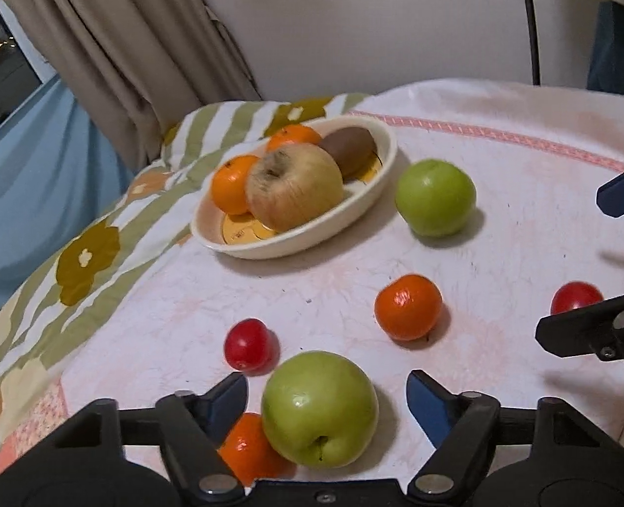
is the point at (429, 381) closer than 19 cm to the camera
[1] Yes
[2] No
=> [1] Yes
is the orange at (248, 450) closer than 10 cm to the camera
[1] No
[2] Yes
=> [1] No
is the green apple at (320, 409) closer than 17 cm to the camera
[1] Yes
[2] No
=> [1] Yes
is the point at (194, 10) closer than 82 cm to the camera
[1] No
[2] Yes
=> [1] No
is the point at (405, 17) closer than 30 cm to the camera
[1] No
[2] Yes
=> [1] No
is the point at (351, 264) closer than 10 cm to the camera
[1] No
[2] Yes
=> [1] No
